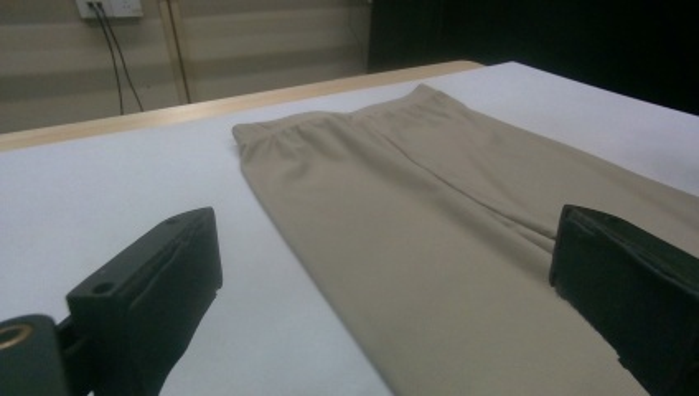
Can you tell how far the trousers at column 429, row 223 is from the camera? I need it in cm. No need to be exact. about 26 centimetres
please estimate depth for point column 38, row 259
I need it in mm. about 211 millimetres
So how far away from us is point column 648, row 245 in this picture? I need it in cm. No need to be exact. about 7 centimetres
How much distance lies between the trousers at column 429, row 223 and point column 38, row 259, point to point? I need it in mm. about 248 millimetres
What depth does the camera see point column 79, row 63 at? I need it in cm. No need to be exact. about 115 centimetres
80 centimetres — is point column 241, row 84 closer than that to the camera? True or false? false
